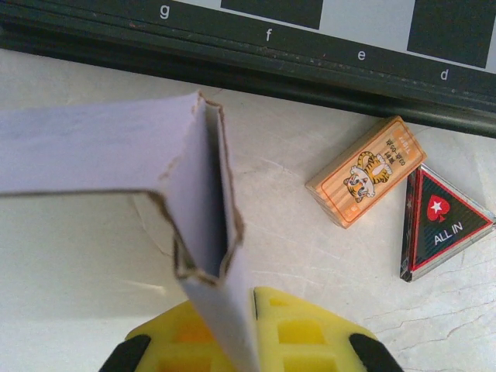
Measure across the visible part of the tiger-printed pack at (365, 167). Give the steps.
Physical span: about 3.0 cm
Edge pixels: (349, 148), (386, 192)
Span in pixels = sqrt((386 - 349)^2 + (192 - 148)^2) = 57 px
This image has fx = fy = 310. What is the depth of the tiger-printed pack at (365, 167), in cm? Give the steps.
Distance = focal length * physical span / span in pixels = 310 * 3.0 / 57 = 16.3 cm
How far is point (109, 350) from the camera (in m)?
0.16
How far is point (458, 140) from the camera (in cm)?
18.0
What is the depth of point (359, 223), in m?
0.17
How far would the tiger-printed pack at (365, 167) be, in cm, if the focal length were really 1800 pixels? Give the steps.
Distance = focal length * physical span / span in pixels = 1800 * 3.0 / 57 = 94.7 cm
